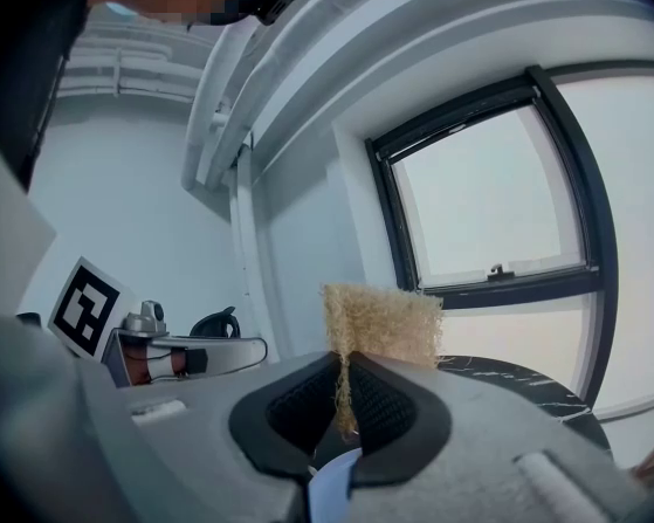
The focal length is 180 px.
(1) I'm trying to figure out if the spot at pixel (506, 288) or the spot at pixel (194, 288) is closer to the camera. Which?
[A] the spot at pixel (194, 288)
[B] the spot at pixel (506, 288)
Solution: B
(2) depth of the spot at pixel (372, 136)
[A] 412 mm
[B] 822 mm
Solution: B
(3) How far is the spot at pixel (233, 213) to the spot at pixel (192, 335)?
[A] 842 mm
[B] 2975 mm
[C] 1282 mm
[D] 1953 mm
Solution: A
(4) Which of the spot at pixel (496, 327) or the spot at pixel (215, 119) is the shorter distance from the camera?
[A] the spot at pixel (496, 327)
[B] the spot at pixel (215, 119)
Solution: A
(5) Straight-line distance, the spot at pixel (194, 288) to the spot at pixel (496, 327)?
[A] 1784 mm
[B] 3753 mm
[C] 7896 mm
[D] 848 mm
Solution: A
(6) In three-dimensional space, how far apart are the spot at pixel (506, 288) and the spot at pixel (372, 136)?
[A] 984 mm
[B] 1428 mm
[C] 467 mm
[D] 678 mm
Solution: A
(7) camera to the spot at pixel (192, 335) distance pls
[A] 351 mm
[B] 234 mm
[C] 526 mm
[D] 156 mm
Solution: C
